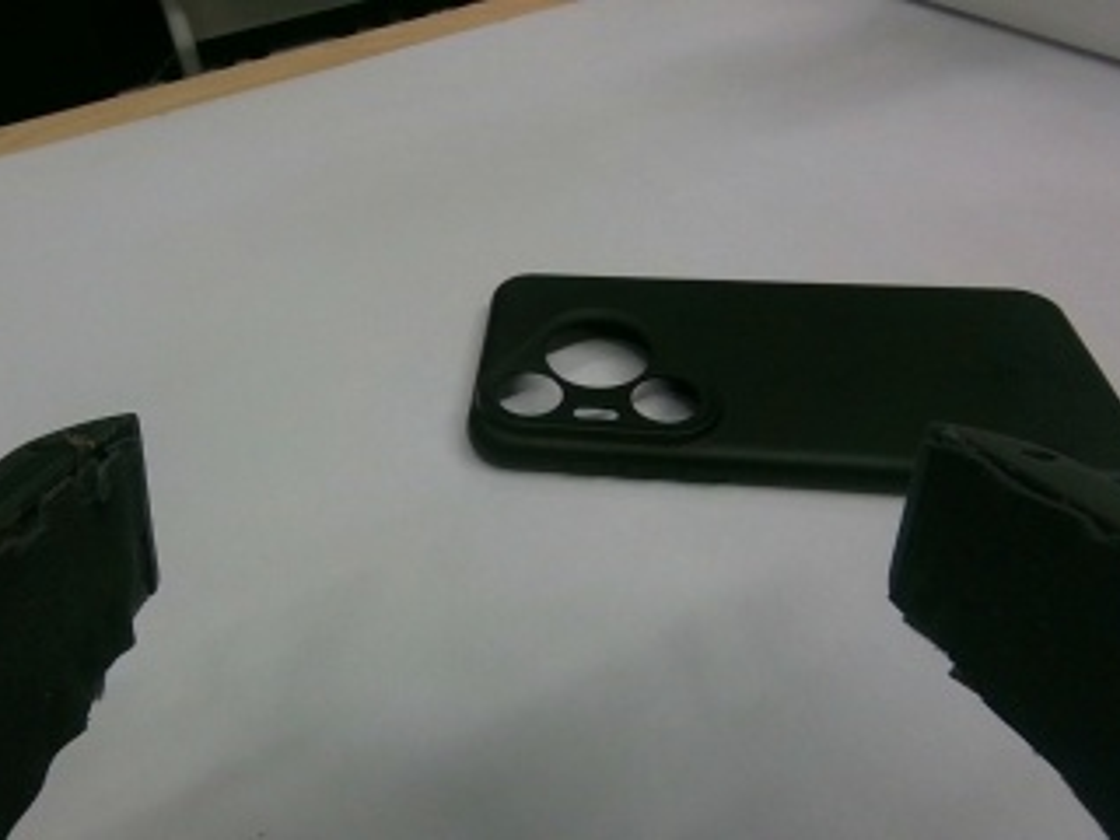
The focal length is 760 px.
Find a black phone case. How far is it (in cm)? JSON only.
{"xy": [813, 372], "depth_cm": 20.4}
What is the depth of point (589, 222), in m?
0.283
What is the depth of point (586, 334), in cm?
22.7
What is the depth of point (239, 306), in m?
0.264
